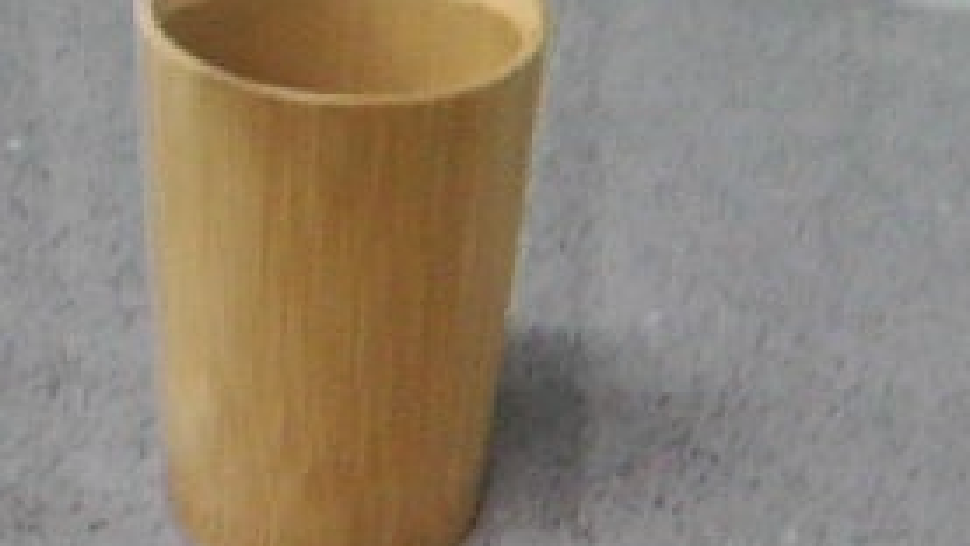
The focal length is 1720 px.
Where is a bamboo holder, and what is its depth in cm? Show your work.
Pixel: (344, 68)
Edge pixels: (152, 252), (516, 252)
Size in the image = 516 − 152 = 364 px
True size ≈ 7.6 cm
Depth = focal length × true size ÷ size in the image = 1720 × 7.6 ÷ 364 = 35.9 cm
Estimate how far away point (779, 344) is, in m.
0.496
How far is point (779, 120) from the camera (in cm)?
59.2
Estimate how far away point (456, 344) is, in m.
0.372
